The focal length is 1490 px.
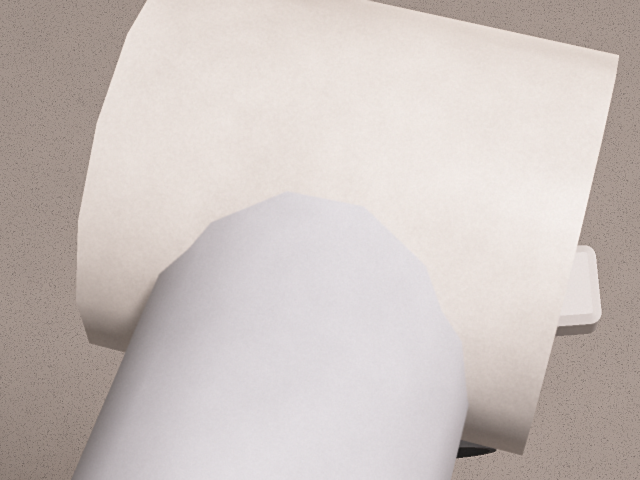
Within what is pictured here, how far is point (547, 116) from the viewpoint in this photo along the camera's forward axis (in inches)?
14.04

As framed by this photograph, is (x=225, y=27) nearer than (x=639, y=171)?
Yes

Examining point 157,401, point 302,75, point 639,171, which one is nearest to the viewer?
point 157,401

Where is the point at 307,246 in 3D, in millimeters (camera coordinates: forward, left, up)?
(345, 3, -2)

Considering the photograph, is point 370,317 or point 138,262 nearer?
point 370,317

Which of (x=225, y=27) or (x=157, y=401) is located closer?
(x=157, y=401)

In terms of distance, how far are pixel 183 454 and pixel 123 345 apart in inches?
3.60

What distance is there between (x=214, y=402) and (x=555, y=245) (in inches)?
3.50

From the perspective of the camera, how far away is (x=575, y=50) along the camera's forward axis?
0.39 meters

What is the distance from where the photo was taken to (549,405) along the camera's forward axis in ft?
5.49

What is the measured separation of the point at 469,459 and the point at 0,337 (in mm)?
560

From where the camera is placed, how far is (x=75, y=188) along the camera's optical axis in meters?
1.79

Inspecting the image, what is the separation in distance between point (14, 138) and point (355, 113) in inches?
59.60

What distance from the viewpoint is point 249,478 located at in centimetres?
30.5

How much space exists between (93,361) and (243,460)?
1441 mm

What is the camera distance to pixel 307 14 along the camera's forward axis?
0.38 m

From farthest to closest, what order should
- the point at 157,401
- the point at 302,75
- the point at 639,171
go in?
the point at 639,171, the point at 302,75, the point at 157,401

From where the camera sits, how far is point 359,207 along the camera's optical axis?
35.2cm

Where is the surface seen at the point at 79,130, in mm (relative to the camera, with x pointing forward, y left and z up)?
(1818, 293, 133)

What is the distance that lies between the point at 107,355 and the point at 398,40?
139.0 centimetres

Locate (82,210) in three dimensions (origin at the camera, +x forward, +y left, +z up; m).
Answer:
(0.365, 0.058, 0.007)

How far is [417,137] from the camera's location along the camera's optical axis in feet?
1.17

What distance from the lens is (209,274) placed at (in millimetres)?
346
